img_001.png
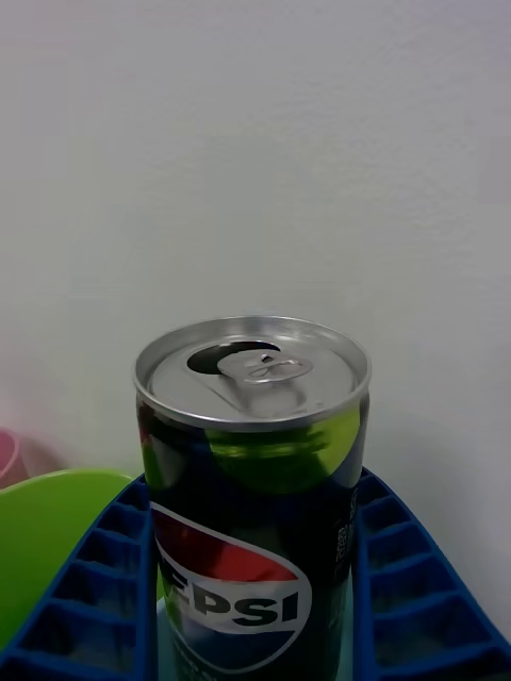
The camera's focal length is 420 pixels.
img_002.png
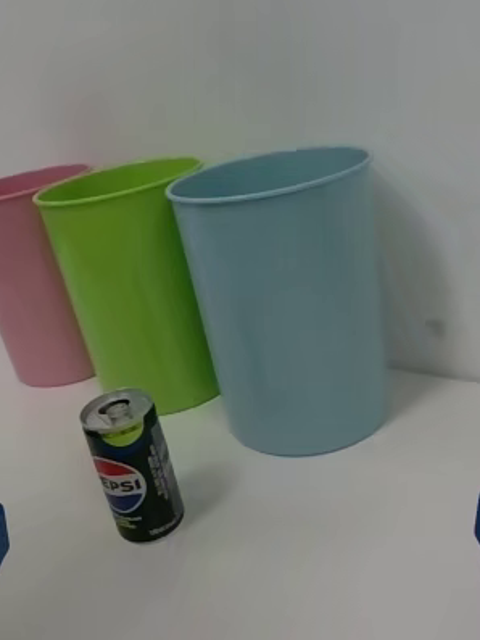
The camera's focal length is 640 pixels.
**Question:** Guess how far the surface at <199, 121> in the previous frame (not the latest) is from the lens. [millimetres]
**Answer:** It's 188 mm away.

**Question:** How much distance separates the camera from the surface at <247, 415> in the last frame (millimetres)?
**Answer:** It's roughly 537 mm from the lens.

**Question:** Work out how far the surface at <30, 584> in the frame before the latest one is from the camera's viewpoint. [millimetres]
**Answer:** It's about 304 mm away.

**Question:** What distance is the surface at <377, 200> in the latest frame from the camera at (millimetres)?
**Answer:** It's 567 mm away.

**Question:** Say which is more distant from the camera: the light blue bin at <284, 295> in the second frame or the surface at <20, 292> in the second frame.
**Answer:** The surface at <20, 292> in the second frame is farther.

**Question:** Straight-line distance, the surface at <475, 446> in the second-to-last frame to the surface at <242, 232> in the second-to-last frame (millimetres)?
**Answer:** 140 mm or so.

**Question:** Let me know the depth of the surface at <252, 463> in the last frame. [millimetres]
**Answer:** Depth: 531 mm.

